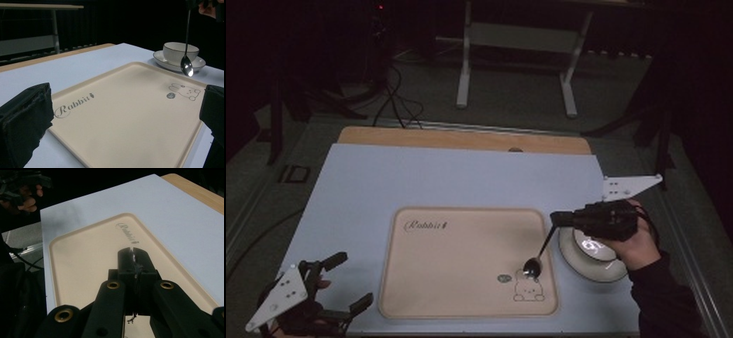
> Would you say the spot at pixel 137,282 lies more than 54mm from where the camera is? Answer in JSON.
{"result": true}
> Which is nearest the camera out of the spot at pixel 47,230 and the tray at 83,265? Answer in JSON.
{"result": "tray at 83,265"}
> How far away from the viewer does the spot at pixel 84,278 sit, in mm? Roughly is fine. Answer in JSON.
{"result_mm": 349}
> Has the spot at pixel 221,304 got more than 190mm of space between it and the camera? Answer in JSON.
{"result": true}
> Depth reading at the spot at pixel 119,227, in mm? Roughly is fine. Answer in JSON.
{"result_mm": 449}
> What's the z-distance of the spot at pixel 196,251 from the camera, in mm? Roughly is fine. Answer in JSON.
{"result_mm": 350}
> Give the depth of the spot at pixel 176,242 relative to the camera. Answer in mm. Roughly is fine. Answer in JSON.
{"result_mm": 379}
